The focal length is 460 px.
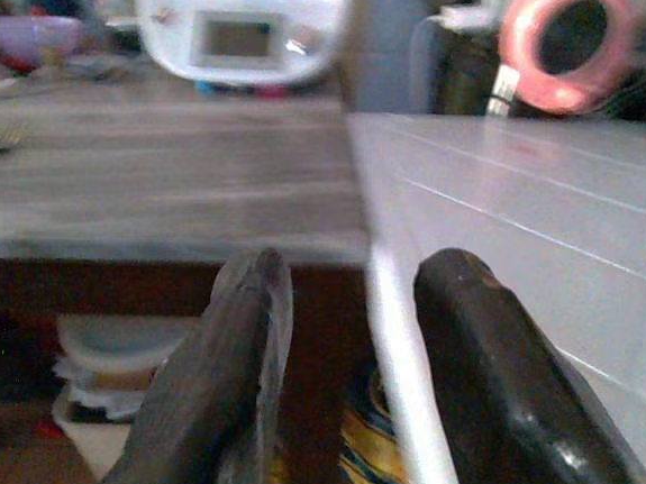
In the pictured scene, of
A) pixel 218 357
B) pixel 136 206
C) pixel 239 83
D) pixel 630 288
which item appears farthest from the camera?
pixel 239 83

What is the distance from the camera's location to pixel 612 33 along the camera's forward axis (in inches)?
21.07

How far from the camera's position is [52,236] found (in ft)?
1.013

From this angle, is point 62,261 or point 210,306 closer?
point 210,306

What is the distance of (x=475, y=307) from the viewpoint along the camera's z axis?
0.245ft

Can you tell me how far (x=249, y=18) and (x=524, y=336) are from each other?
64.3cm

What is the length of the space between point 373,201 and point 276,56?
344 millimetres

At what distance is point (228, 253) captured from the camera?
0.297 metres

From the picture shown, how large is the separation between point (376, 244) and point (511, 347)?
24.6 cm

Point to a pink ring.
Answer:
(571, 36)

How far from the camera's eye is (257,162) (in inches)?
16.89

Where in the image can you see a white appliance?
[240,36]

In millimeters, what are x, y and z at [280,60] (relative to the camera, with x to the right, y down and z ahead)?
(-57, -245, 613)

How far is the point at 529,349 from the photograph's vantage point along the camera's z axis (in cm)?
6.5

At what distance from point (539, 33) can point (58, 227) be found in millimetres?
548

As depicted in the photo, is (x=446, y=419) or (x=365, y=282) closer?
(x=446, y=419)

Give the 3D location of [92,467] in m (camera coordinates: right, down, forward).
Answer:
(-0.405, 0.397, 0.797)

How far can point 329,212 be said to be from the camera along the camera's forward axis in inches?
13.61

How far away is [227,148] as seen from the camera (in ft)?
1.504

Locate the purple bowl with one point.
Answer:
(34, 36)
